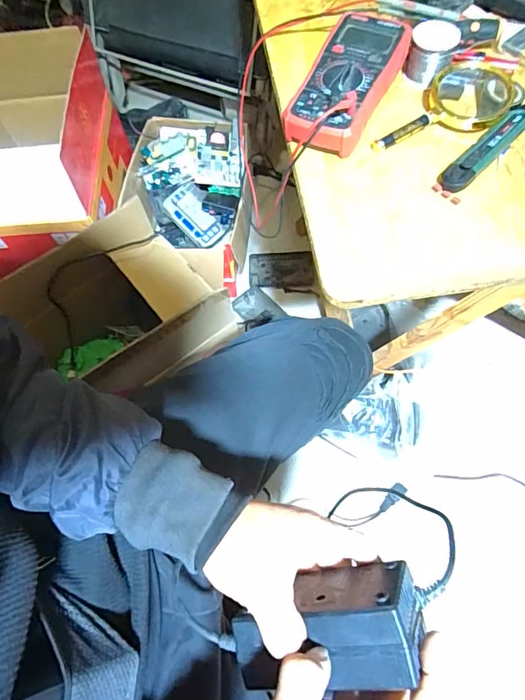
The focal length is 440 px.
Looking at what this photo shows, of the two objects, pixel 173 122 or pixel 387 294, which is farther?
pixel 173 122

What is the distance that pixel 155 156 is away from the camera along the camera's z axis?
38.89 inches

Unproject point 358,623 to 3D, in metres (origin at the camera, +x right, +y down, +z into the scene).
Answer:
(0.061, 0.174, 0.279)

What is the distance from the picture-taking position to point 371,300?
1.397ft

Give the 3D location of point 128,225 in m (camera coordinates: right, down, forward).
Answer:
(-0.214, -0.199, 0.701)

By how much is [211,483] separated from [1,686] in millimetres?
155

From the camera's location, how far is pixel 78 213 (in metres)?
0.829

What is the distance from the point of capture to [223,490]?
1.035 feet

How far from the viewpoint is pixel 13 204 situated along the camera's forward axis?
0.830 meters

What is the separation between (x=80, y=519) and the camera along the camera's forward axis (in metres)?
0.314

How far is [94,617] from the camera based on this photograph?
1.118ft

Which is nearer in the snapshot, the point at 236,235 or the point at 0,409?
the point at 0,409

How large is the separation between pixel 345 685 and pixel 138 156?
1052 millimetres

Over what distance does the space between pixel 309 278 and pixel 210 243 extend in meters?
0.260

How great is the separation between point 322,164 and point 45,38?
2.360ft

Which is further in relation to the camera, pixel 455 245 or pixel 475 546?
pixel 475 546

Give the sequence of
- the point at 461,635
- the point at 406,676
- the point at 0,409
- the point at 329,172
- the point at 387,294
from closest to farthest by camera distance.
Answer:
1. the point at 406,676
2. the point at 0,409
3. the point at 387,294
4. the point at 329,172
5. the point at 461,635

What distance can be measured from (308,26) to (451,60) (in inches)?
7.95

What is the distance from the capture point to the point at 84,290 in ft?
2.522

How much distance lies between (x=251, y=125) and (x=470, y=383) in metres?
0.829

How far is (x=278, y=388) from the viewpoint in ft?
1.664

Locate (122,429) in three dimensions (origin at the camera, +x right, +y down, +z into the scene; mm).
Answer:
(-100, 57, 317)

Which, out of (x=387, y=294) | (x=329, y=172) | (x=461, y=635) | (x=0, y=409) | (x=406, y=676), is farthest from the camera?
(x=461, y=635)
